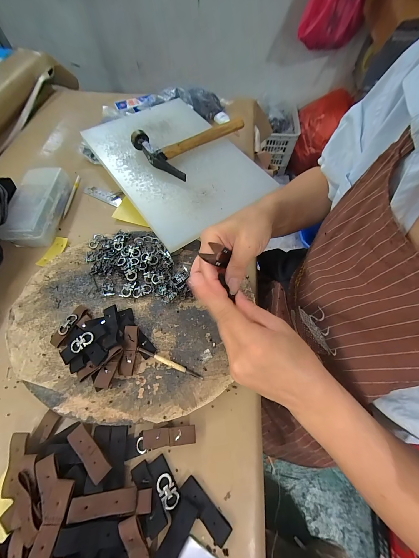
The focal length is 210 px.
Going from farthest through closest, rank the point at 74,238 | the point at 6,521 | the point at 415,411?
the point at 74,238
the point at 6,521
the point at 415,411

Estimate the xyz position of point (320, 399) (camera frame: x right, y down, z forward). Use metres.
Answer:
(0.094, 0.103, 0.181)

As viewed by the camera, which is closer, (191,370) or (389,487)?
(389,487)

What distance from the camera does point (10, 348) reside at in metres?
0.30

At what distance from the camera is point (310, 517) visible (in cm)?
74.9

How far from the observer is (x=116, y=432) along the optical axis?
0.26m

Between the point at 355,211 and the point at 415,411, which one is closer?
the point at 415,411

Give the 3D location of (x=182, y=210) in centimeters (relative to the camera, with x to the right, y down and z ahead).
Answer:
(-4.9, -12.4, 38.5)

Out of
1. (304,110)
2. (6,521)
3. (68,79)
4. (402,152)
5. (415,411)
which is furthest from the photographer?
(304,110)

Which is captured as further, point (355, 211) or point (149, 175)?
point (149, 175)

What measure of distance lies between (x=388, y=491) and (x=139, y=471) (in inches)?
9.66

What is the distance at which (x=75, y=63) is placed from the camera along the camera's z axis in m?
1.80

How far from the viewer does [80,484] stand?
22.8 centimetres

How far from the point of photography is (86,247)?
376mm

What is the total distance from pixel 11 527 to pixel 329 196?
0.57m

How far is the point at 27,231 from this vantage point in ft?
1.18

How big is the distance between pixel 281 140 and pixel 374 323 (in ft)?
4.88

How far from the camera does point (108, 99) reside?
725 mm

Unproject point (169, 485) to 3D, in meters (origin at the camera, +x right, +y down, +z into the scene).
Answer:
(-0.044, 0.230, 0.238)

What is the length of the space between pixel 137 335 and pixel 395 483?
29.1cm

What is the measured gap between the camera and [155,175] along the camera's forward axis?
1.369 ft

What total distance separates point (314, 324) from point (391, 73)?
29.2 cm

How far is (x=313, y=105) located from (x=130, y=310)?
5.630ft
